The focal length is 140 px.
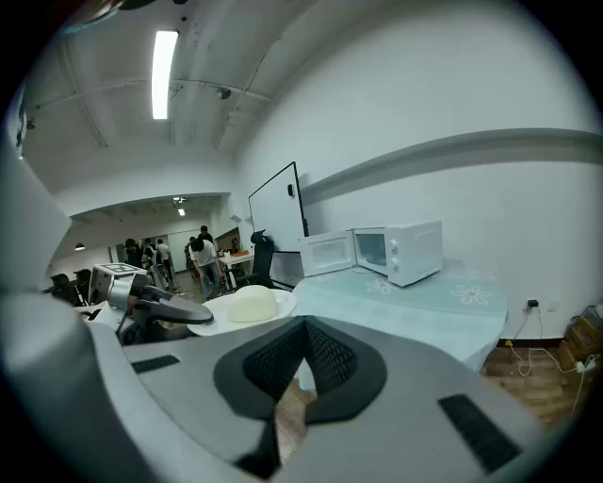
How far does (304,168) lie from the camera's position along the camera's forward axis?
137.8 cm

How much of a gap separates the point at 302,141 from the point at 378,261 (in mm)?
1379

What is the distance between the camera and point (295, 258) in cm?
205.3

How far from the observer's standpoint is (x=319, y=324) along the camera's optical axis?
9.0 cm

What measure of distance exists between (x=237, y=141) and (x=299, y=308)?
344.4 centimetres

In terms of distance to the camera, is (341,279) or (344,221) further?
(344,221)

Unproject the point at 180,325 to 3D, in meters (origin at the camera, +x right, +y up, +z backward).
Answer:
(-0.162, -0.109, -0.138)

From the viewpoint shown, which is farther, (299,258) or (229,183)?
(229,183)

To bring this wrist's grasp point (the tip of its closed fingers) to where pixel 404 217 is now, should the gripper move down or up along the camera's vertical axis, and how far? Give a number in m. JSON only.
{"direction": "up", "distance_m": 0.246}

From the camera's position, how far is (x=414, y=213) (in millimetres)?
863

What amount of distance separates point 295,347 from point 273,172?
203.7 cm

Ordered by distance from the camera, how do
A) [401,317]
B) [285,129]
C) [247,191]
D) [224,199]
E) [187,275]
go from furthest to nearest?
[187,275]
[224,199]
[247,191]
[285,129]
[401,317]

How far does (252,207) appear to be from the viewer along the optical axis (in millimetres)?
2133

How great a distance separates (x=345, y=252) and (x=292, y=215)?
0.732 m

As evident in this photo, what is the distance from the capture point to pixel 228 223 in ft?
12.178

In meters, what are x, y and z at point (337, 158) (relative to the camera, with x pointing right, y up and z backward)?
(0.295, 0.715, -1.085)

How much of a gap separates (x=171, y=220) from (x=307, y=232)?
6243mm

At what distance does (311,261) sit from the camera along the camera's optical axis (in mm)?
889

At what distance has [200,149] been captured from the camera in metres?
2.330

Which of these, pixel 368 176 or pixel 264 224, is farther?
pixel 264 224

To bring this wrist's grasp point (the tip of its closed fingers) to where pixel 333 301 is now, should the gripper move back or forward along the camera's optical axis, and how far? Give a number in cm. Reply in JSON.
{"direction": "forward", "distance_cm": 44.2}

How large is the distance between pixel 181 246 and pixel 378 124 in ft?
22.350

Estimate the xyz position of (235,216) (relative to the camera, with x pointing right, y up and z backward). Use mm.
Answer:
(-1467, 584, -2885)

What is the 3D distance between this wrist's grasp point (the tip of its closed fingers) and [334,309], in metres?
0.437

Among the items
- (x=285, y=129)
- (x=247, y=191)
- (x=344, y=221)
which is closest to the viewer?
(x=344, y=221)

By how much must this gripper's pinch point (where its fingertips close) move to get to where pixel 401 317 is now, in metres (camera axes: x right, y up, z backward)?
(0.305, -0.170, -0.244)

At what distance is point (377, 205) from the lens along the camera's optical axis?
1061 millimetres
